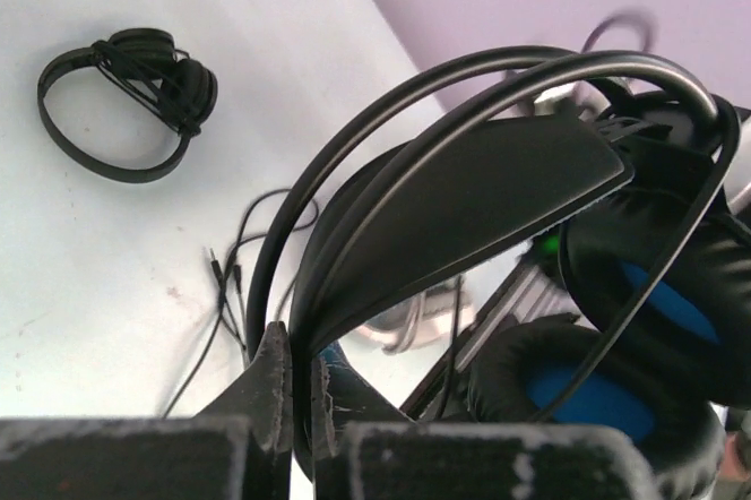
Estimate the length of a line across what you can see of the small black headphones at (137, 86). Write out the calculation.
Real size ≈ 16.0 cm
Endpoints: (72, 159), (174, 47)
Size in pixels = sqrt((174 - 72)^2 + (159 - 47)^2) = 151 px
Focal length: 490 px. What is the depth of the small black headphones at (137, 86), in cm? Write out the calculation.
Distance = focal length * real size / size in pixels = 490 * 16.0 / 151 = 51.9 cm
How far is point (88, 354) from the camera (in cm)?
43.2
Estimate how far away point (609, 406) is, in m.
0.215
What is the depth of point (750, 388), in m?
0.184
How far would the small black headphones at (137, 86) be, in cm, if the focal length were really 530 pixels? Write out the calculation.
Distance = focal length * real size / size in pixels = 530 * 16.0 / 151 = 56.2 cm
